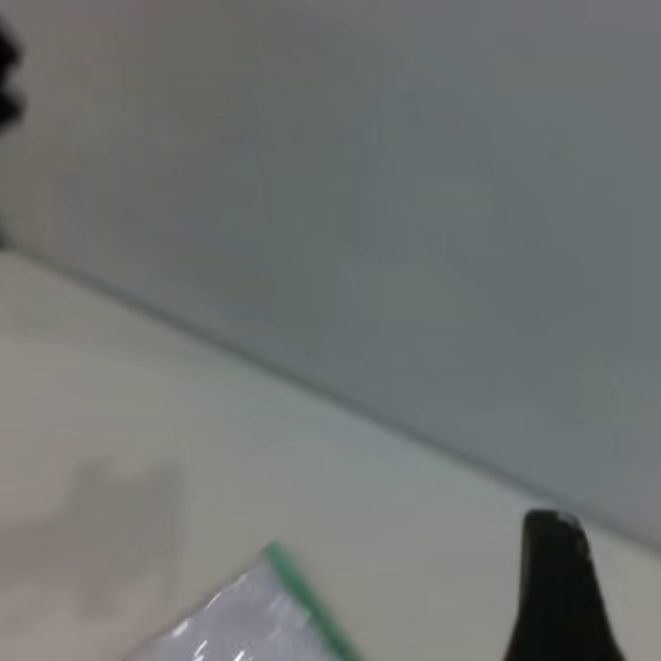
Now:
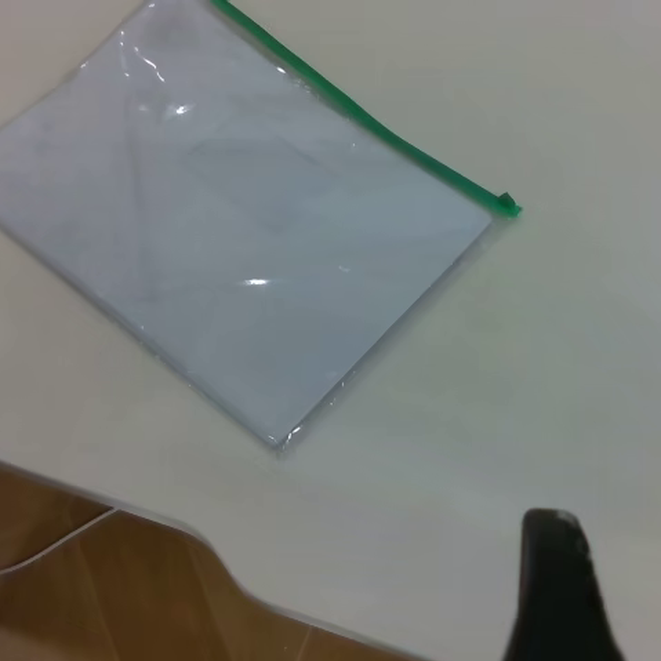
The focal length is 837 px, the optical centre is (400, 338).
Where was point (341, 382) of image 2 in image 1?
out of view
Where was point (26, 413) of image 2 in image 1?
out of view
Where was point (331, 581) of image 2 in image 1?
out of view
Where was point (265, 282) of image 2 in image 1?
out of view
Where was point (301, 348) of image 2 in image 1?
out of view
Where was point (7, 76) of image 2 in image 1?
[74, 640]
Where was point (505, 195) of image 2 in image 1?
out of view
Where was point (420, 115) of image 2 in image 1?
out of view
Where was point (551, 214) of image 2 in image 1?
out of view
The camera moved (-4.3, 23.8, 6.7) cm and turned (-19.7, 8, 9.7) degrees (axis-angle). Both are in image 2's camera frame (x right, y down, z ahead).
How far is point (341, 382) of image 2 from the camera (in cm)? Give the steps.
Same point in image 1: out of view, so can't triangulate
Depth ≈ 50.1 cm
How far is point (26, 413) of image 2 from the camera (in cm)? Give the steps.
Same point in image 1: out of view, so can't triangulate
Depth ≈ 48.5 cm
